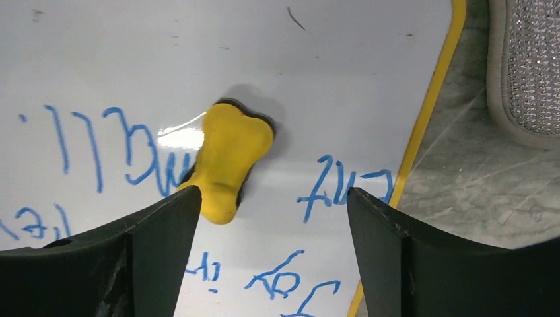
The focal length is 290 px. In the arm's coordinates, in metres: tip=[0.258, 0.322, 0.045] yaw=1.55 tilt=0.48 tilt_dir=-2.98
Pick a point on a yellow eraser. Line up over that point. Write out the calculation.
Yellow eraser: pixel (227, 159)
Where the gripper would land: (280, 169)
Offset right in the picture ≈ -0.029 m
Offset up in the picture ≈ 0.010 m
Picture right, in the arm's axes = (cos(yaw), sin(yaw)) = (cos(1.55), sin(1.55)) = (0.021, 1.000)
Picture up, in the arm's axes = (-sin(yaw), cos(yaw)) = (-1.000, 0.021)
Move = offset right · picture right + offset up · picture up = -0.029 · (0.021, 1.000) + 0.010 · (-1.000, 0.021) = (-0.011, -0.029) m
New position = tip + move = (0.258, 0.322) + (-0.011, -0.029) = (0.247, 0.293) m
Distance to move = √((-0.011)² + (-0.029)²) = 0.031 m
Lined up before the move (within 0.02 m)? 0.031 ≥ 0.02, so no
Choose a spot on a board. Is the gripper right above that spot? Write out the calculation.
Board: pixel (199, 53)
Where the gripper would land: (280, 169)
Offset right in the picture ≈ -0.042 m
Offset up in the picture ≈ 0.066 m
Picture right, in the arm's axes = (cos(yaw), sin(yaw)) = (cos(1.55), sin(1.55)) = (0.021, 1.000)
Picture up, in the arm's axes = (-sin(yaw), cos(yaw)) = (-1.000, 0.021)
Move = offset right · picture right + offset up · picture up = -0.042 · (0.021, 1.000) + 0.066 · (-1.000, 0.021) = (-0.067, -0.041) m
New position = tip + move = (0.258, 0.322) + (-0.067, -0.041) = (0.191, 0.281) m
Distance to move = √((-0.067)² + (-0.041)²) = 0.079 m
Lined up (within 0.02 m)? 0.079 ≥ 0.02, so no
